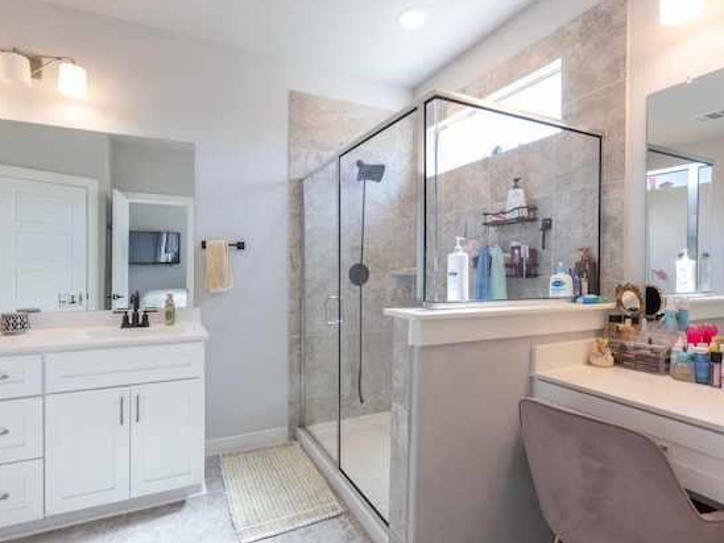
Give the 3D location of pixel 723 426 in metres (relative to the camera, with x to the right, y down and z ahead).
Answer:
(0.93, 0.40, 1.01)

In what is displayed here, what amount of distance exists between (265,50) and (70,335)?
6.66ft

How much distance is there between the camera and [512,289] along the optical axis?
1858mm

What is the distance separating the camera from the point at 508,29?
2.24 metres

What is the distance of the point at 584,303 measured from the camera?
65.9 inches

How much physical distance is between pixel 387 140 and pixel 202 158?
1232mm

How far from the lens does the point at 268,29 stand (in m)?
2.25

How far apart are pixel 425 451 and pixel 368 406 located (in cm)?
108

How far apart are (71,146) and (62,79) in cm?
34

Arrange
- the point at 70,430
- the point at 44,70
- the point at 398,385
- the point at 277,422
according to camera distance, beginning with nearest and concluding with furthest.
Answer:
1. the point at 398,385
2. the point at 70,430
3. the point at 44,70
4. the point at 277,422

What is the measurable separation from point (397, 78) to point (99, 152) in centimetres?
205

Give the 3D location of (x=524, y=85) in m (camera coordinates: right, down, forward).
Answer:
(0.94, -1.08, 2.24)

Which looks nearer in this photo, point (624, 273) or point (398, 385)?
point (398, 385)

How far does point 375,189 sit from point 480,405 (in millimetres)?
1433

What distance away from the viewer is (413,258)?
60.8 inches

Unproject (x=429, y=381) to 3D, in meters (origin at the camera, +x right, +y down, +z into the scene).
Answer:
(0.23, 0.37, 1.29)

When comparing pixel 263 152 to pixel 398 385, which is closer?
pixel 398 385

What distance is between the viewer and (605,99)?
70.6 inches

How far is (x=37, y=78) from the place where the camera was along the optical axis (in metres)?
1.99

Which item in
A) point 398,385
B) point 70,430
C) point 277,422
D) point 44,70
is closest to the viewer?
point 398,385

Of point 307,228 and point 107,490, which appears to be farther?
point 307,228

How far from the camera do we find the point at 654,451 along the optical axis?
0.90m

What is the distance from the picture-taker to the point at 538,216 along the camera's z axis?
79.7 inches
